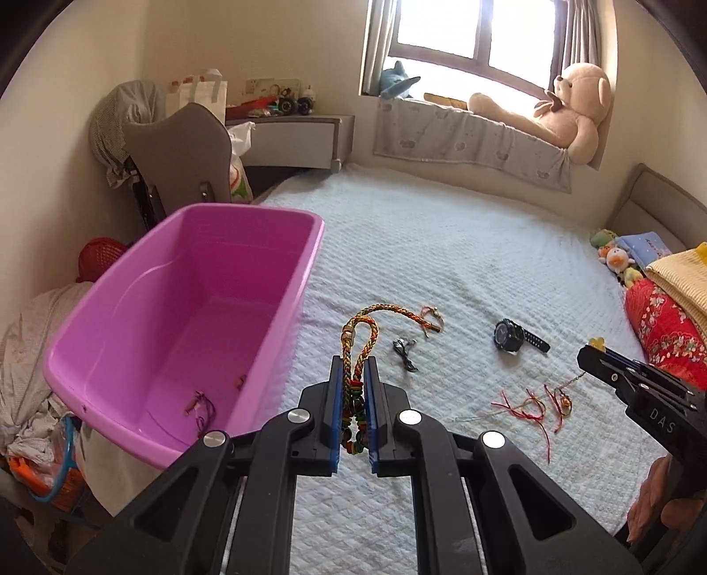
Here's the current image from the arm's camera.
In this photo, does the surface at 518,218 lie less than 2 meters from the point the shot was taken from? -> Yes.
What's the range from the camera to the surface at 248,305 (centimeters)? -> 47 centimeters.
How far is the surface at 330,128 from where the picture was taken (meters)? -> 0.84 meters.
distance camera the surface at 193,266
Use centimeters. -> 41 centimeters.
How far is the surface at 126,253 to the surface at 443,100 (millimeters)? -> 1879 millimeters.
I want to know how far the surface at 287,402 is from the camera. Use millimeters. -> 349 millimeters.
